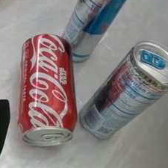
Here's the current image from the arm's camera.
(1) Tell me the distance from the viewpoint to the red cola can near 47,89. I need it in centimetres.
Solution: Approx. 24.8 centimetres
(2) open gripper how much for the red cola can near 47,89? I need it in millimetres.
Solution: Approx. 57 millimetres
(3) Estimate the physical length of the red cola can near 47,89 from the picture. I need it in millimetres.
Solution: Approx. 127 millimetres
